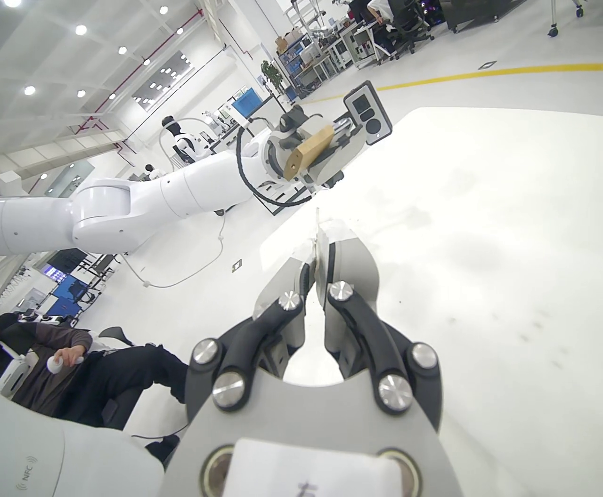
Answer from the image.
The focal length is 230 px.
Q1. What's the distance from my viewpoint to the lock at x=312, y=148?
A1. Approximately 15.4 centimeters

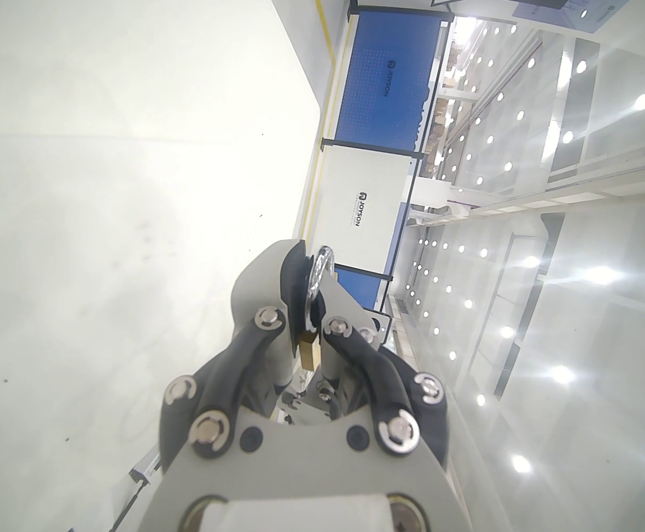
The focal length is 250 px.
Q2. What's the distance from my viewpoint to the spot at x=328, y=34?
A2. Approximately 231.0 centimeters

